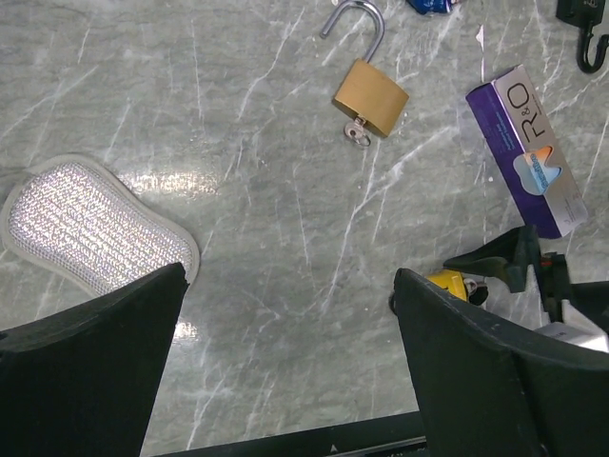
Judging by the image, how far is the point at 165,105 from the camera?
33.1 cm

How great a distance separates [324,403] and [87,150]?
12.79 inches

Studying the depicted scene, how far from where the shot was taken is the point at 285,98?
14.19 inches

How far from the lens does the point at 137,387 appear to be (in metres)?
0.110

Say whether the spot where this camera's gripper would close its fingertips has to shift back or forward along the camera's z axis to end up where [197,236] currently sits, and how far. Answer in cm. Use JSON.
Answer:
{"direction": "forward", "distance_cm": 19.1}

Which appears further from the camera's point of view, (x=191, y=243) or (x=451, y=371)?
(x=191, y=243)

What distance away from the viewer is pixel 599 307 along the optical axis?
10.07 inches

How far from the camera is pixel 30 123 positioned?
30.3cm

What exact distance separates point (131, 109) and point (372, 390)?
360 millimetres

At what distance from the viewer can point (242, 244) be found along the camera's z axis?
351mm

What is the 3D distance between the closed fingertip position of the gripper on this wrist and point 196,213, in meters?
0.214

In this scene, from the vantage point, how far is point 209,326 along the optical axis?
345 millimetres

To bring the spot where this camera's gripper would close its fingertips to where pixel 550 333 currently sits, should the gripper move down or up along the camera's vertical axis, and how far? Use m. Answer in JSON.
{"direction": "down", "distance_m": 0.051}

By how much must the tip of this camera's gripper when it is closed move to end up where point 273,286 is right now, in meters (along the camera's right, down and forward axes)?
(-0.023, 0.036, 0.211)

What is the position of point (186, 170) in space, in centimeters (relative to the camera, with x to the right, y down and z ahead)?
(-10.5, -5.4, 33.7)

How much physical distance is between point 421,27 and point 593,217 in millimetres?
325

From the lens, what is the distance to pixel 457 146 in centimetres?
41.4

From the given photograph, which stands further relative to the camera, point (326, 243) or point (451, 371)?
point (326, 243)

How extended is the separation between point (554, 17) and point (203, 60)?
42.4cm

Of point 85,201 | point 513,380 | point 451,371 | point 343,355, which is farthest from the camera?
point 343,355

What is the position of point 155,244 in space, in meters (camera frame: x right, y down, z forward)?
(-0.126, 0.011, 0.316)

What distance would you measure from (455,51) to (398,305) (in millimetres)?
376

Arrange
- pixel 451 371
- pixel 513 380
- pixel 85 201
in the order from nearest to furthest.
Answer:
pixel 513 380 → pixel 451 371 → pixel 85 201

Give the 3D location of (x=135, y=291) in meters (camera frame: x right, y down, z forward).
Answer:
(-0.050, 0.018, 0.111)

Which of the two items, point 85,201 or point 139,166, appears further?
point 139,166

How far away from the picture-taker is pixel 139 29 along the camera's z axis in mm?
324
